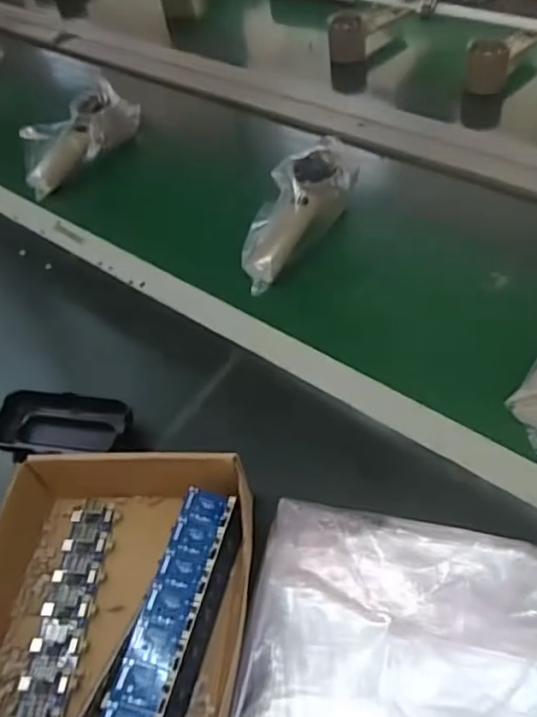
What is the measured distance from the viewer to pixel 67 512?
48.1 centimetres

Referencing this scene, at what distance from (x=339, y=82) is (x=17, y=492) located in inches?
31.46

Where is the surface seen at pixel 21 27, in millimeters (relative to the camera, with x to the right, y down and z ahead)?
(-470, -634, 1176)

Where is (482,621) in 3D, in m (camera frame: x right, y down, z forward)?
(0.125, 0.151, 0.355)

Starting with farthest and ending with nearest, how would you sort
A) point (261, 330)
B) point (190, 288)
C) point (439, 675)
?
point (190, 288) → point (261, 330) → point (439, 675)

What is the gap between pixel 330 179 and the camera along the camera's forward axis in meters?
0.625

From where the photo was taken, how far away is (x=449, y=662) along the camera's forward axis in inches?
13.94

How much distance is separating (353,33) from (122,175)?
431 mm

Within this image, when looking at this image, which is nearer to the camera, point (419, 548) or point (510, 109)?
point (419, 548)

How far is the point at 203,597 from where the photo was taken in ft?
1.274

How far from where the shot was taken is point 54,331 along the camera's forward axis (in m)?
0.795

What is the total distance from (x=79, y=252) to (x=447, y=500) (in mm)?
463

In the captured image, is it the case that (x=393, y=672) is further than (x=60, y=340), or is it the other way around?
(x=60, y=340)

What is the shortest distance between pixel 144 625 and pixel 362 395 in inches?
9.18

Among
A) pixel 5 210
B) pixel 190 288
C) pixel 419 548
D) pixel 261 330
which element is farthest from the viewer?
pixel 5 210

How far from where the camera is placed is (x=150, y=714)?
35.9 centimetres

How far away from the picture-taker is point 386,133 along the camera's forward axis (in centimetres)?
76.5

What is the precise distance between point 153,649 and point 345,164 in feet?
1.543

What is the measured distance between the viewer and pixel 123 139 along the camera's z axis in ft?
2.661

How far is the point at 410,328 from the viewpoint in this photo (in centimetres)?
56.3

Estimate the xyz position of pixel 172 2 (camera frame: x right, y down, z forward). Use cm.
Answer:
(-17.9, -66.8, 112.8)

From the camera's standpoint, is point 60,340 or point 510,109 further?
point 510,109

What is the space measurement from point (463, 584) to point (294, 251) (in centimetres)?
35.9
